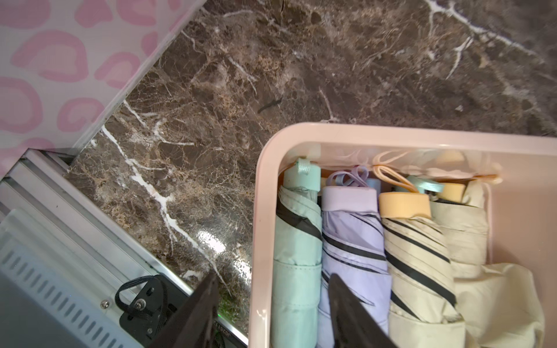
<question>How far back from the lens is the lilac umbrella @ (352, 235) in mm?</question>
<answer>174</answer>
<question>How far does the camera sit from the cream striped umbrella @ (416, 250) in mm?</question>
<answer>170</answer>
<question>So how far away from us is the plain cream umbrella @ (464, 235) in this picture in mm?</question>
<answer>214</answer>
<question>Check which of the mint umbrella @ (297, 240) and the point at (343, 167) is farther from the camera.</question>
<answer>point at (343, 167)</answer>
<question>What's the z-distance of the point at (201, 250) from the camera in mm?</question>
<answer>257</answer>
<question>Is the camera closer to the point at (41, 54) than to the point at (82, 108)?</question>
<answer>yes</answer>
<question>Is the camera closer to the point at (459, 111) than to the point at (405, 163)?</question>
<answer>no</answer>
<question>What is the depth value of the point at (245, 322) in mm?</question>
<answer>256</answer>
